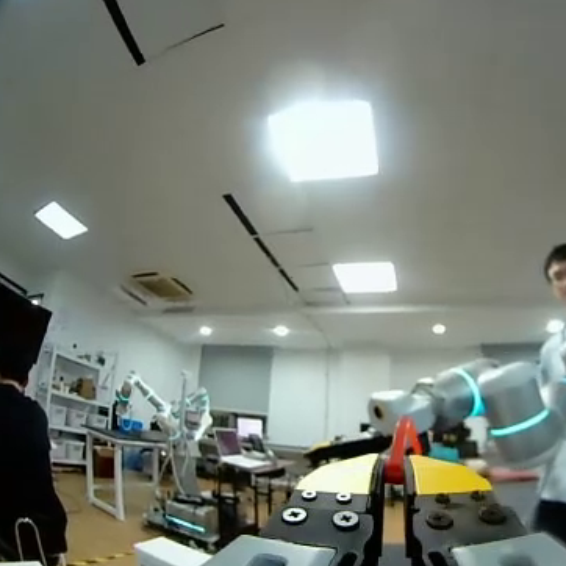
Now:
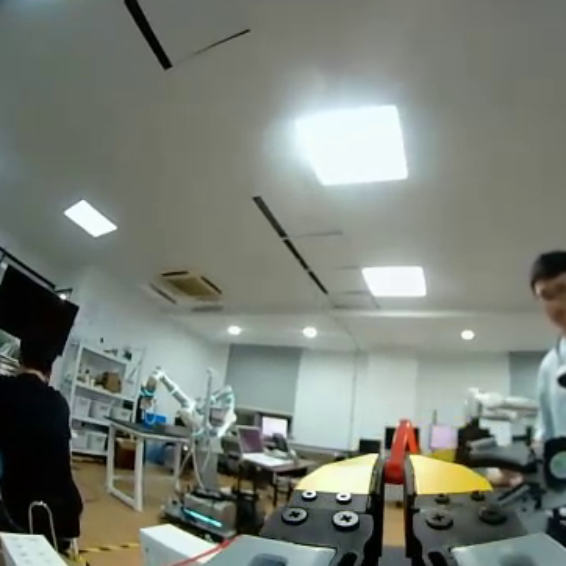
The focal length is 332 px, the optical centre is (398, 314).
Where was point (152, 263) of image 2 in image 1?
[123, 264]
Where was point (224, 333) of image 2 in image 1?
[196, 334]
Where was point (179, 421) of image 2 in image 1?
[155, 426]
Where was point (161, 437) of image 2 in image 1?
[138, 442]
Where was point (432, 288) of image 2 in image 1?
[402, 284]
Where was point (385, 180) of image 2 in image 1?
[357, 176]
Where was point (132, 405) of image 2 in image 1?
[107, 411]
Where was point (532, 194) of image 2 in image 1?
[503, 188]
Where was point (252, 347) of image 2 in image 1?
[224, 348]
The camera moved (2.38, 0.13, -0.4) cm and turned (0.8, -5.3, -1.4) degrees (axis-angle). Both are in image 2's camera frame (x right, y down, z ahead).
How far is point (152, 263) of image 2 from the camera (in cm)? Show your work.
In image 1: (123, 264)
Lens distortion: too large to triangulate
Depth ≈ 315.1 cm
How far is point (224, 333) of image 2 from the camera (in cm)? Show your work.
In image 1: (196, 334)
Lens distortion: too large to triangulate
Depth ≈ 510.3 cm
